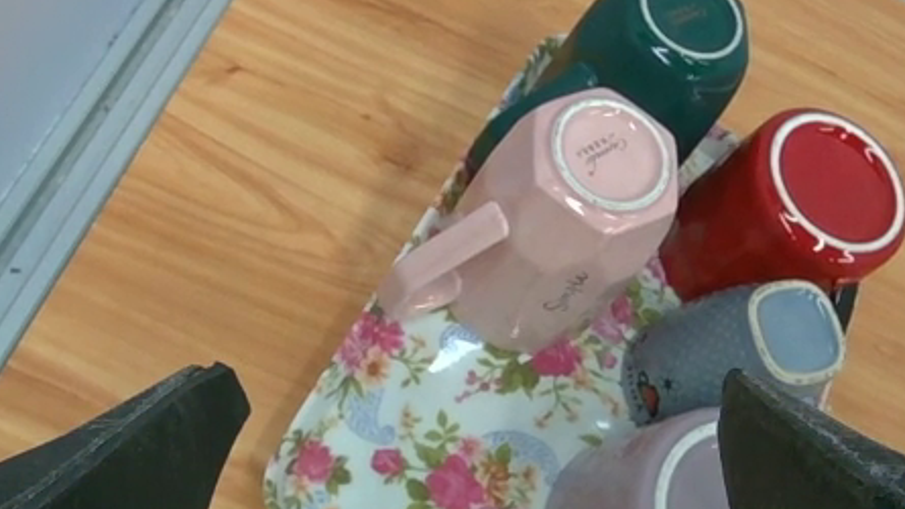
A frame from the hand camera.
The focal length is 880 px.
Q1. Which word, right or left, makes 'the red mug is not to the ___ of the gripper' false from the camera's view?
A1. right

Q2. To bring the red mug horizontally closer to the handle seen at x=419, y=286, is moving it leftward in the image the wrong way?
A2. no

